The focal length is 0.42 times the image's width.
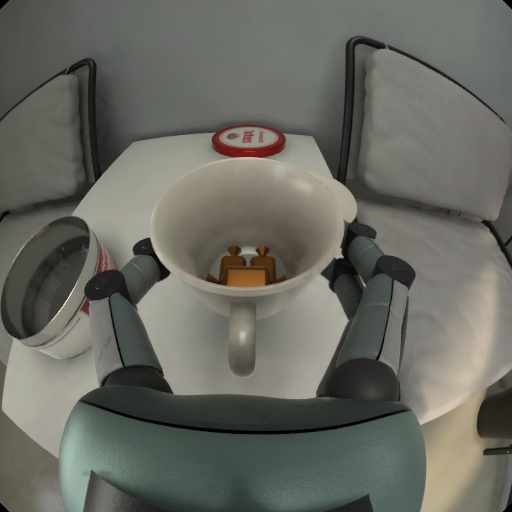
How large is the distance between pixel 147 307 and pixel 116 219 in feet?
0.633

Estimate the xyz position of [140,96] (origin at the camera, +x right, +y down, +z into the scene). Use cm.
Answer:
(-33.1, -45.8, 43.2)

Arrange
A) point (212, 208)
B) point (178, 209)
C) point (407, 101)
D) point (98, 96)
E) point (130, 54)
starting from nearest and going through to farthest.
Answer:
1. point (178, 209)
2. point (212, 208)
3. point (407, 101)
4. point (130, 54)
5. point (98, 96)

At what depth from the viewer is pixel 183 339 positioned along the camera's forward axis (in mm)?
209

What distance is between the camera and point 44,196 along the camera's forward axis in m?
0.392

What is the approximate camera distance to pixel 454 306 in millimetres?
279

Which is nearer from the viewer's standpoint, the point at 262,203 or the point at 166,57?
the point at 262,203

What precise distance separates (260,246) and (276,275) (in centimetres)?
2.7

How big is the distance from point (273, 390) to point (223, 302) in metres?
0.151

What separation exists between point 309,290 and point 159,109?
24.46 inches

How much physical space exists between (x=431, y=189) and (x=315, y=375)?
0.500 m

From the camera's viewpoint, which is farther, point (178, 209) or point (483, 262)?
point (483, 262)

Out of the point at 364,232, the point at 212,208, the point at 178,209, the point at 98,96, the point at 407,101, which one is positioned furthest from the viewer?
the point at 98,96

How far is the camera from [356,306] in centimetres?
8.7

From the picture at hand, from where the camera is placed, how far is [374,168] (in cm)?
37.5

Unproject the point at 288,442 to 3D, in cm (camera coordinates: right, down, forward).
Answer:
(0.5, 2.7, 2.3)

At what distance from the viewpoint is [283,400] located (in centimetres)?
3.6

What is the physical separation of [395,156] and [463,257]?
0.300 m

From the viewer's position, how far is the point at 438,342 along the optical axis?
0.799ft

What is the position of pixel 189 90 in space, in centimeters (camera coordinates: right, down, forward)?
(-18.0, -44.8, 44.0)

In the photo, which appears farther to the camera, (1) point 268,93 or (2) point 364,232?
(1) point 268,93

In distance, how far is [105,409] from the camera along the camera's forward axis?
0.027 m

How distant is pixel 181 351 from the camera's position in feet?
0.660
